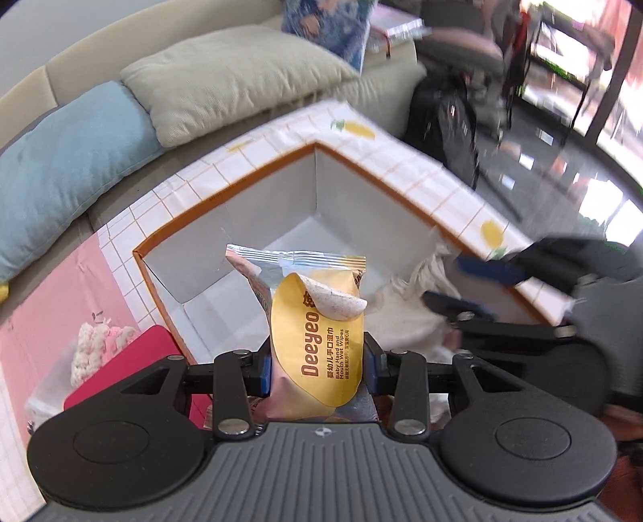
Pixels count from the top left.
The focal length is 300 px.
Locate a beige pillow and estimate the distance from the camera (cm). If it isn't there, say "not visible".
(229,88), 44.0cm
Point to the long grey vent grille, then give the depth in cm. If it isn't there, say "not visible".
not visible
need distance the spot at pixel (272,52) to the spot at pixel (279,326)
(Unit: cm) Leave out the unit.
60.0
Which sits further from the lens, the open fabric storage box located at (361,200) or the spot at pixel (541,202)? If it isn't there, say "not visible".
spot at pixel (541,202)
